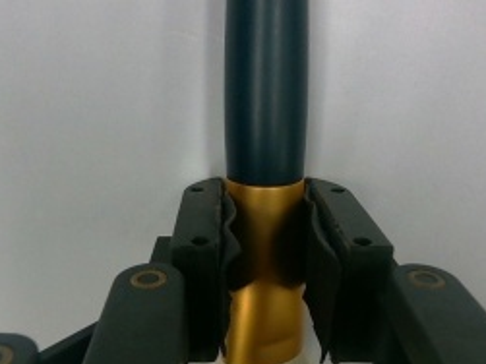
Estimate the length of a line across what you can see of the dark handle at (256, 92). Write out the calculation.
Physical size: about 1.6 cm
Opposite edges: (225, 92), (306, 92)
Apparent size = 306 - 225 = 81 px
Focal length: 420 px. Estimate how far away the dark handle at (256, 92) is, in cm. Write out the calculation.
Depth = focal length * physical size / apparent size = 420 * 1.6 / 81 = 8.3 cm
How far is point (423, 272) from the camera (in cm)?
7.4
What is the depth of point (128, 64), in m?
0.092
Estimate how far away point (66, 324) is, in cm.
11.9
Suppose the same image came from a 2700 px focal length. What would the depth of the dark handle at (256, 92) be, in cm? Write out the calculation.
Depth = focal length * physical size / apparent size = 2700 * 1.6 / 81 = 53.3 cm
